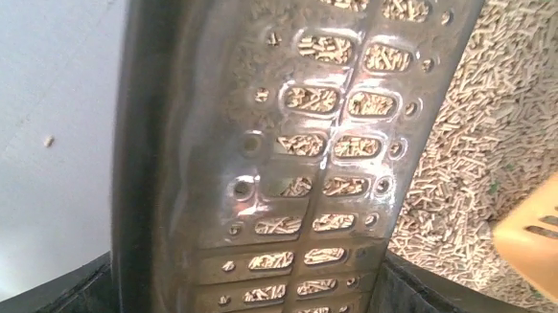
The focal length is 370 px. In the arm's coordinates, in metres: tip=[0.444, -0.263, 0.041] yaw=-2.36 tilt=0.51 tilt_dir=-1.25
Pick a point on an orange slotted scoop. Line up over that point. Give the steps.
Orange slotted scoop: pixel (526, 234)
Spot straight below the gripper: (248, 246)
Gap right in the image ~ 0.143 m
Gap up in the image ~ -0.015 m (measured parallel to the ground, though from here the point appears above the landing spot)
Image right, in the arm's axes = (cos(yaw), sin(yaw)) = (cos(-2.36), sin(-2.36)) = (-0.710, -0.704)
Image up, in the arm's axes = (-sin(yaw), cos(yaw)) = (0.704, -0.710)
Move = gap right * image right + gap up * image up = 0.143 * (-0.710, -0.704) + (-0.015) * (0.704, -0.710) = (-0.112, -0.090) m
Goal = tip + move = (0.444, -0.263) + (-0.112, -0.090) = (0.332, -0.353) m
Length of the move = sqrt((-0.112)**2 + (-0.090)**2) = 0.144 m
Lined up to begin with (within 0.02 m)? 0.144 >= 0.02, so no
